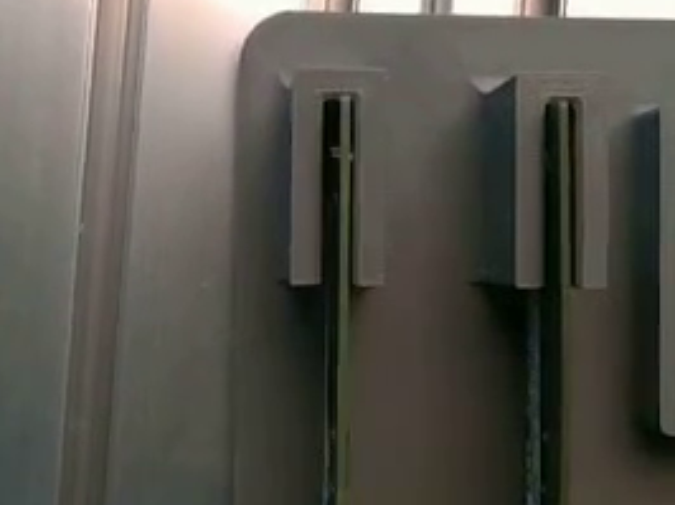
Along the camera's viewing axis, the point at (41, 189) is 185 mm out.
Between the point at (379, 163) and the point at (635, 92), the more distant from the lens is the point at (635, 92).
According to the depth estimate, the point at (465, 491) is 184 mm from the camera.
